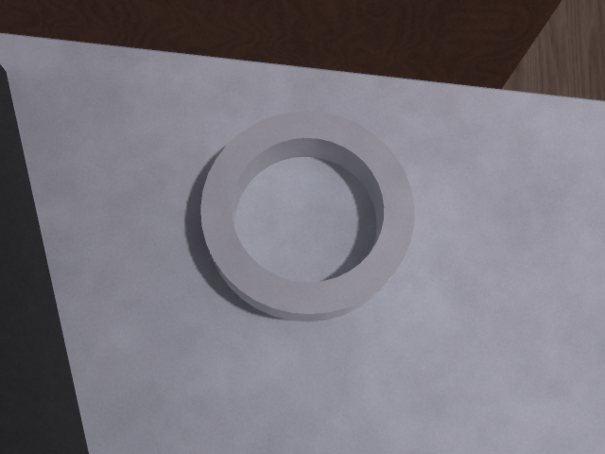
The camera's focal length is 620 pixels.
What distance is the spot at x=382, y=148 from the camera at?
Roughly 0.321 m.
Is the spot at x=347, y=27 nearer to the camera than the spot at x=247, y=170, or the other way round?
The spot at x=247, y=170.
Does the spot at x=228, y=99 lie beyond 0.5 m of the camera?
No.
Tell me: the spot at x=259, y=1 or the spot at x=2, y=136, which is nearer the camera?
The spot at x=2, y=136.
